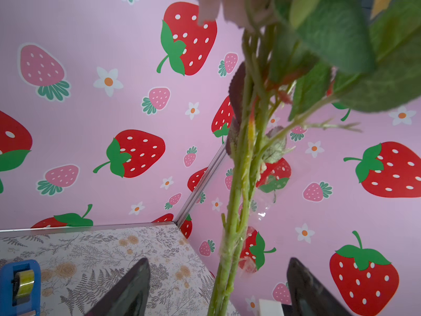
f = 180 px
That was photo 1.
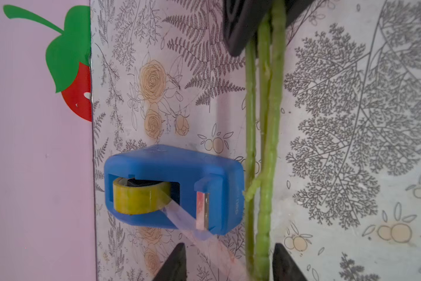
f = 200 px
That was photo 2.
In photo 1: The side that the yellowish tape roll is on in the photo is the left.
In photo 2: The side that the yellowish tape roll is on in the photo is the left.
